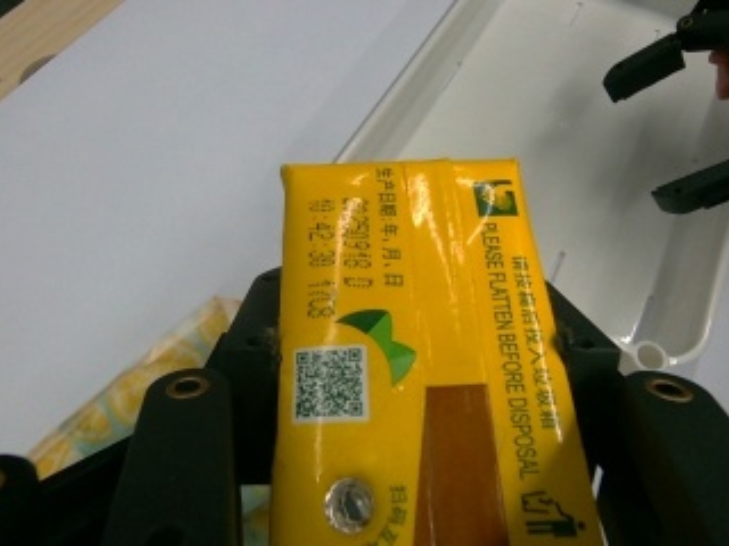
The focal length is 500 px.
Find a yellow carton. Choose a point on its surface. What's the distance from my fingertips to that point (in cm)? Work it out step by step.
Where the fingertips would meet: pixel (395, 305), depth ~ 11.4 cm
Yellow carton: pixel (431, 458), depth ~ 7.0 cm
Ahead = object depth - fingertip depth = 7.0 - 11.4 = -4.4 cm
Right of the fingertips ~ 0.2 cm
Down from the fingertips ~ 1.9 cm
Total distance = sqrt(ahead**2 + right**2 + down**2) = sqrt((-4.4)**2 + 0.2**2 + 1.9**2) = 4.8 cm
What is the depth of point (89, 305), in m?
0.271
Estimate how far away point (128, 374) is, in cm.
24.8
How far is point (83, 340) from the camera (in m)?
0.263
